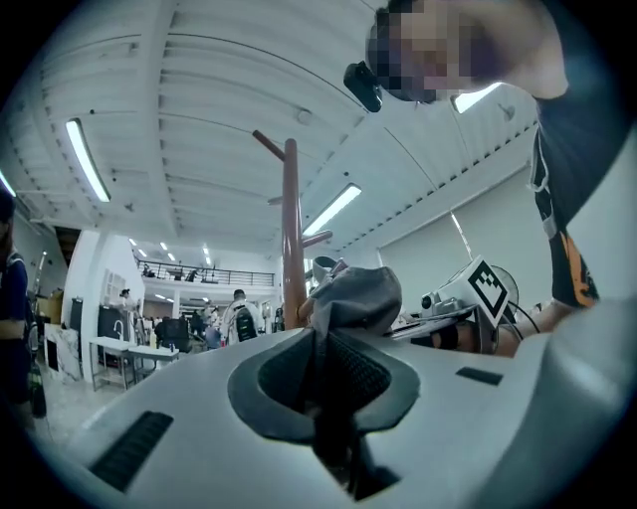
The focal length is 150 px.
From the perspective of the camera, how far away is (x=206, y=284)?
5.077 m

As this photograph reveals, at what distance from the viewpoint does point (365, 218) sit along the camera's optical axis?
9.202ft

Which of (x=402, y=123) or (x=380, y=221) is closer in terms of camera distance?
(x=402, y=123)

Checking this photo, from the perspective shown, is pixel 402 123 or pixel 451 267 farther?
pixel 451 267

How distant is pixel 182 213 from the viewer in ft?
6.266

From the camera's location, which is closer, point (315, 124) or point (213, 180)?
point (315, 124)

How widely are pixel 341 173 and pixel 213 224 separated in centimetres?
231.5

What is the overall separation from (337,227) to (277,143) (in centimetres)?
195.9

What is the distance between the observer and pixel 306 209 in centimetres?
235.6

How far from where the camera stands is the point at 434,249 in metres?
2.403

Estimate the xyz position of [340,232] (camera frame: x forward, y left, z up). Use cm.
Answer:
(319.7, -47.0, 46.3)

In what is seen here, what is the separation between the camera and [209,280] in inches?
202.26

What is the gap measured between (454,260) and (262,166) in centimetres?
330.0

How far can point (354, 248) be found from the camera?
12.316ft

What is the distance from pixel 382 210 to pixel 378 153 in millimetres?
1247

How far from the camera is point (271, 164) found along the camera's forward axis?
1.529 m

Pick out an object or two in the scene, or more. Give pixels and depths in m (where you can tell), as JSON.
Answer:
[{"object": "coat rack", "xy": [291, 229], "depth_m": 0.236}, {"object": "cap", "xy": [353, 298]}]

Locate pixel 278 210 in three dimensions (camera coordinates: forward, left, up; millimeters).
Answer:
(2307, 655, 695)
